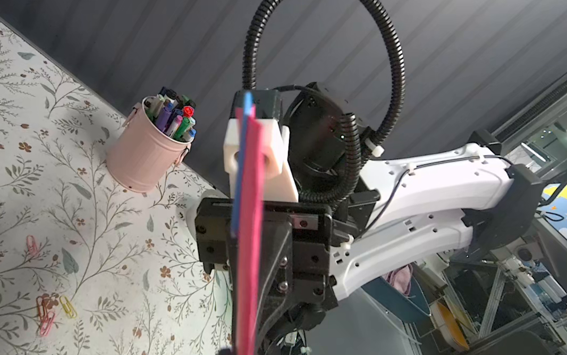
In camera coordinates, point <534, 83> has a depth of 29 inches.
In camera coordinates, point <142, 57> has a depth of 26 inches.
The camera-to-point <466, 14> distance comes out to 26 inches.
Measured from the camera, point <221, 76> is 27 inches away.
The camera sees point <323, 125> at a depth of 12 inches.
